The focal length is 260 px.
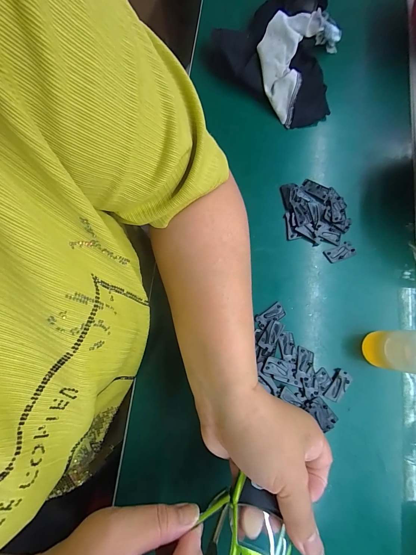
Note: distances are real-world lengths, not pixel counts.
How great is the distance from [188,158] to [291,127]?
21.5 cm

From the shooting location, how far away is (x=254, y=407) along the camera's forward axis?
190 millimetres

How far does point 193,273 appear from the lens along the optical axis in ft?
0.72

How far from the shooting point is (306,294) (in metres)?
0.30

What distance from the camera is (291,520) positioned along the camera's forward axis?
0.593 feet

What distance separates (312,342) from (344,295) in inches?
2.61

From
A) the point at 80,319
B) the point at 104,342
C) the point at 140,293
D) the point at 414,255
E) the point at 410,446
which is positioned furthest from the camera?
the point at 414,255

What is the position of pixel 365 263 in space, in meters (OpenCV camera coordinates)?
(0.182, -0.016, 0.303)

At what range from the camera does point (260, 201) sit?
1.058ft

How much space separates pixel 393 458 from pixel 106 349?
29.6 cm

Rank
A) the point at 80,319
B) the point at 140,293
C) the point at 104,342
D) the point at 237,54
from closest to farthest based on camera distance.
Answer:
the point at 80,319
the point at 104,342
the point at 140,293
the point at 237,54

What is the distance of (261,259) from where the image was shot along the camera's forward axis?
0.30m

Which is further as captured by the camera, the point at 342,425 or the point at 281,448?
the point at 342,425

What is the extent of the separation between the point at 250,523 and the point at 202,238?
0.22 metres

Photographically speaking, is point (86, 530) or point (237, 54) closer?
point (86, 530)

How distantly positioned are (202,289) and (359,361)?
0.642 ft

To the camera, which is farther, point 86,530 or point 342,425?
point 342,425

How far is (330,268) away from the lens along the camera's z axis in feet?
0.99

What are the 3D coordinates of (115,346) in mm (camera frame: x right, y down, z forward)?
(-66, 50, 188)

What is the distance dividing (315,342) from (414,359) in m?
0.09

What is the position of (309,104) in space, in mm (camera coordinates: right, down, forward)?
(130, -222, 336)

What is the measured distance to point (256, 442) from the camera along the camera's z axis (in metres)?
0.18

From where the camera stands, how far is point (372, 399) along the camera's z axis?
27.4 cm
